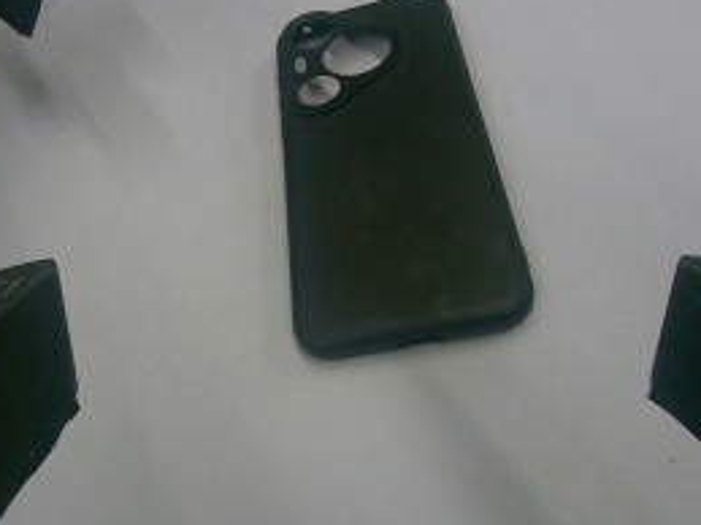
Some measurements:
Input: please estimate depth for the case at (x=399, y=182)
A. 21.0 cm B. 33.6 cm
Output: A. 21.0 cm
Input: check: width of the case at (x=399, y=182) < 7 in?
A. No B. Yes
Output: B. Yes
